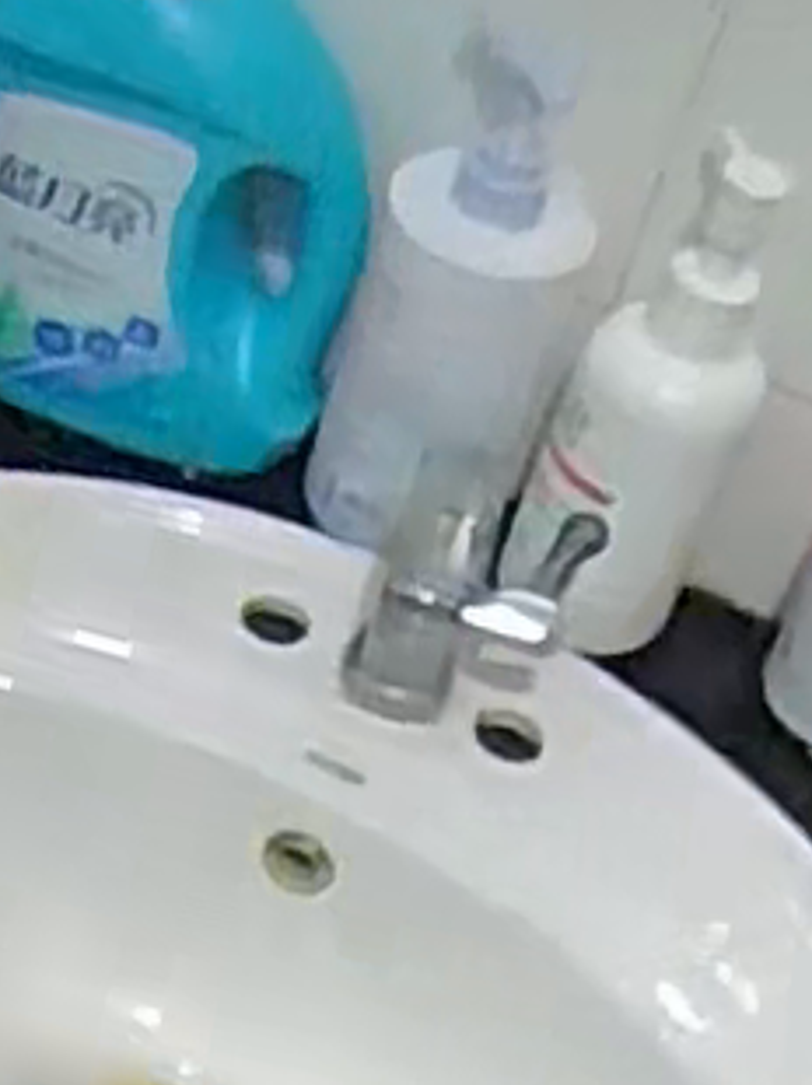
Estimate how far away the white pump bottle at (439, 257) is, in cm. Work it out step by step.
Edges: (510, 45), (356, 546)
Actual size: about 20.9 cm
Size in the image = sqrt((510 - 356)^2 + (546 - 45)^2) = 524 px
Focal length: about 2160 px
Distance from the camera = focal length * actual size / size in the image = 2160 * 20.9 / 524 = 86.2 cm
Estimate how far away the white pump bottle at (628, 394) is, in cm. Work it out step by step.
Edges: (774, 158), (565, 646)
Actual size: about 20.7 cm
Size in the image = sqrt((774 - 565)^2 + (646 - 158)^2) = 531 px
Distance from the camera = focal length * actual size / size in the image = 2160 * 20.7 / 531 = 84.2 cm
